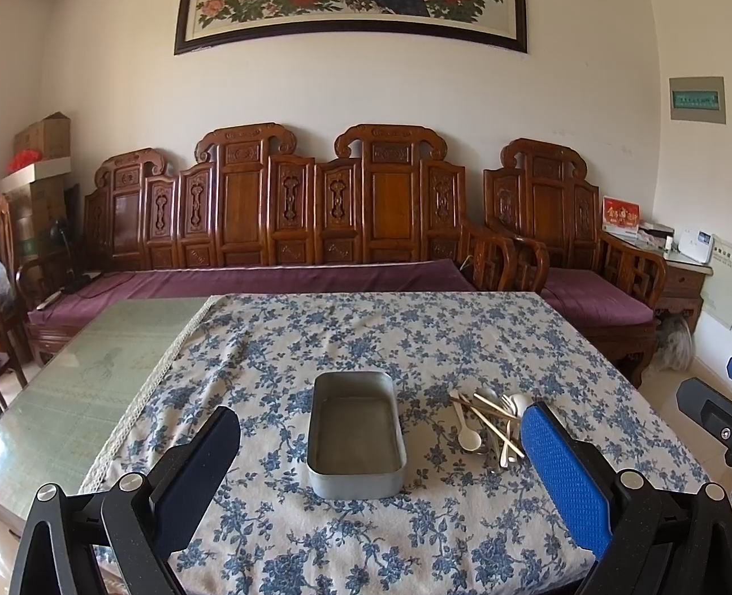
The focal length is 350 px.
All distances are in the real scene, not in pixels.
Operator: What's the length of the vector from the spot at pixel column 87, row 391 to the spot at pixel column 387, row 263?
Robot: 1.317 metres
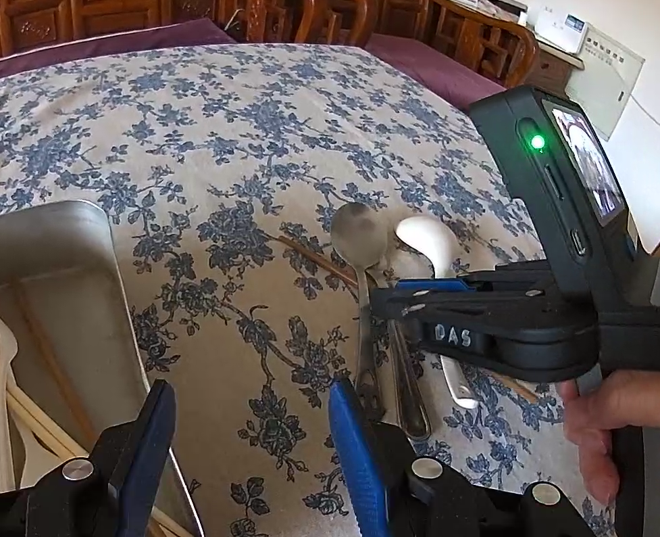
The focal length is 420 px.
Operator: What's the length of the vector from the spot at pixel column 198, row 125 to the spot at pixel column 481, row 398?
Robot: 0.350 metres
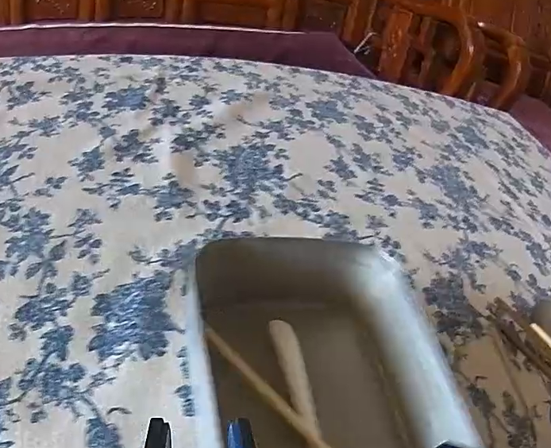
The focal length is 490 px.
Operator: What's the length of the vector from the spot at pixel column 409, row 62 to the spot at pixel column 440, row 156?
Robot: 0.563 metres
